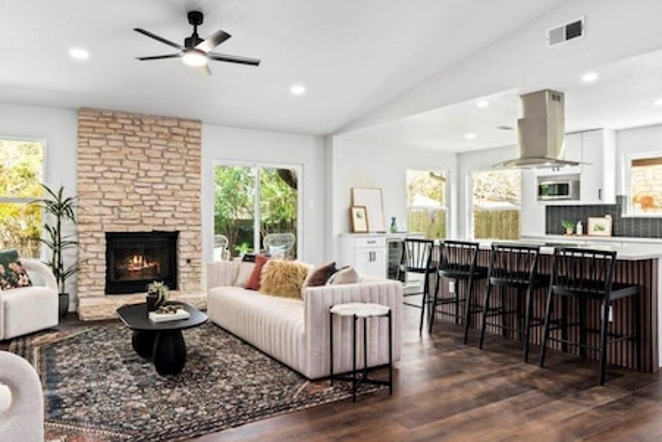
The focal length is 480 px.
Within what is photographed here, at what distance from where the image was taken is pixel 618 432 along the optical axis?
9.05ft

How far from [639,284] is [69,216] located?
6228 millimetres

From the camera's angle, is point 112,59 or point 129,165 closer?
point 112,59

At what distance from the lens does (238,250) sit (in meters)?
7.34

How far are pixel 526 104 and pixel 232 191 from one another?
4244mm

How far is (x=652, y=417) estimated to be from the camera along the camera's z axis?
297cm

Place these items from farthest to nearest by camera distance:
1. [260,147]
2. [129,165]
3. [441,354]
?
1. [260,147]
2. [129,165]
3. [441,354]

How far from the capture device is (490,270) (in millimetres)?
4804

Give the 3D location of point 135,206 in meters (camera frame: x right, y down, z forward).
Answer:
(-2.63, -0.19, 6.40)

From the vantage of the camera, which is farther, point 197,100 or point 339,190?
point 339,190

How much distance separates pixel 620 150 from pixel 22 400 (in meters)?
7.67

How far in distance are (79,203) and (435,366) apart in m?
4.82

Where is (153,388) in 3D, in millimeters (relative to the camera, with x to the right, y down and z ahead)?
(-1242, 1169, 3307)

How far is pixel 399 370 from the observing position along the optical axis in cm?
380

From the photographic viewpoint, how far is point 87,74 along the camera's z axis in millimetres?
5223

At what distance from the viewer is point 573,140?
23.8 feet

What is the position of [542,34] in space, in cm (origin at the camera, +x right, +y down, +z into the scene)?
(205, -181, 477)

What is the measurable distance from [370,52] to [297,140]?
110 inches

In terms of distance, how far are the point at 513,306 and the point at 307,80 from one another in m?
3.48

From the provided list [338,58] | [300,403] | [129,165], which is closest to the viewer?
[300,403]

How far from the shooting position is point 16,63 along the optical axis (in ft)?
15.9

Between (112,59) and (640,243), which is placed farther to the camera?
(640,243)

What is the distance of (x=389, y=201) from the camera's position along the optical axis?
27.8ft
